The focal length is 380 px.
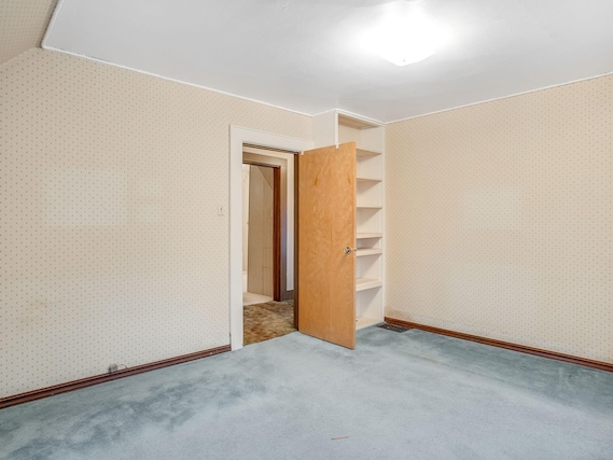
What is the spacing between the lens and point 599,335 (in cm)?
305

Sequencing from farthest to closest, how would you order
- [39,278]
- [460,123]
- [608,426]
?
[460,123]
[39,278]
[608,426]

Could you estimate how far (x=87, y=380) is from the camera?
274cm

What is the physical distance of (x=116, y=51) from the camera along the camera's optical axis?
2621mm

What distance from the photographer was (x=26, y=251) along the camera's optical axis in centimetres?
251

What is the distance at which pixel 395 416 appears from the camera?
230cm

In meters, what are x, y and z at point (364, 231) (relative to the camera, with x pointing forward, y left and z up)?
(4.67, -0.72, -0.01)

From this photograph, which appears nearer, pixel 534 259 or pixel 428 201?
pixel 534 259

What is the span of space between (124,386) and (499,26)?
3.42 metres

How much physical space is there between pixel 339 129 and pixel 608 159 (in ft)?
8.40

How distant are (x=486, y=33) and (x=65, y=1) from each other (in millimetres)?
2383

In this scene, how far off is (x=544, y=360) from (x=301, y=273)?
238 centimetres

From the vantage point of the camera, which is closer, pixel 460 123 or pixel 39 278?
pixel 39 278

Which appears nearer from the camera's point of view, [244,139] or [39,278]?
[39,278]

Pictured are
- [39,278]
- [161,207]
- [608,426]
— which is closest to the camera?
[608,426]

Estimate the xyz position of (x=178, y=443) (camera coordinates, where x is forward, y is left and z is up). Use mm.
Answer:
(2040, 687, -1145)

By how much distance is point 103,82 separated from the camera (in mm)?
2821

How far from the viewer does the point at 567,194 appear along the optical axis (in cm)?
320

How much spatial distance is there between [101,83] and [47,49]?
36 centimetres

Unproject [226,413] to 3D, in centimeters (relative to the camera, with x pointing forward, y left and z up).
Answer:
(235, 49, -113)

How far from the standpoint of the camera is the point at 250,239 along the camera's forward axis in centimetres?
657

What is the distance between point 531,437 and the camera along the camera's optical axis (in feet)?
6.76

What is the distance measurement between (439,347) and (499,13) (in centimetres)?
276
